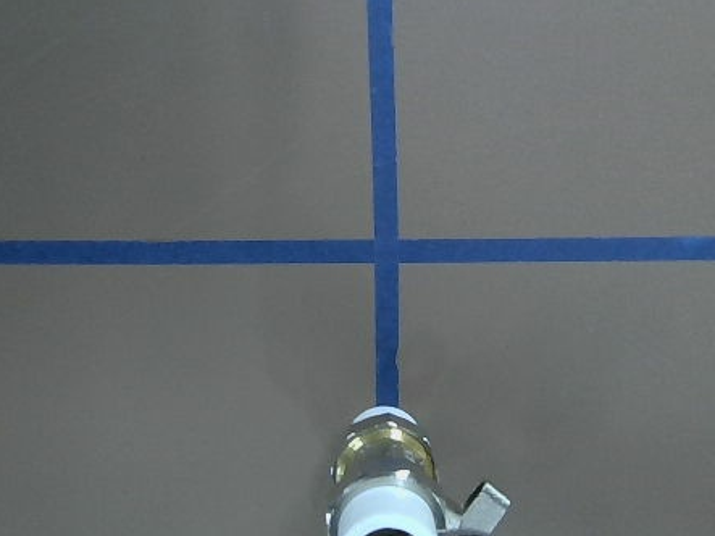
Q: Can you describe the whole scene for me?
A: A plain grey-brown surface is marked with two blue lines that cross each other. At the bottom edge there is a pipe fitting with white ends, shiny metal and brass-coloured parts, and a small metal piece sticking out to the right. The rest of the surface is empty.
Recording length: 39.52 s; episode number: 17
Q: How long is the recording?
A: 39.52 s
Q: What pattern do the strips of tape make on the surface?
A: A cross
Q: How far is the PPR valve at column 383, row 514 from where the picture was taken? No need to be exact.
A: 23 centimeters
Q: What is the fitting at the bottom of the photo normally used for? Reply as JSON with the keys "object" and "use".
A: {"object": "valve", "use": "controlling or shutting off the flow of water in a pipe"}
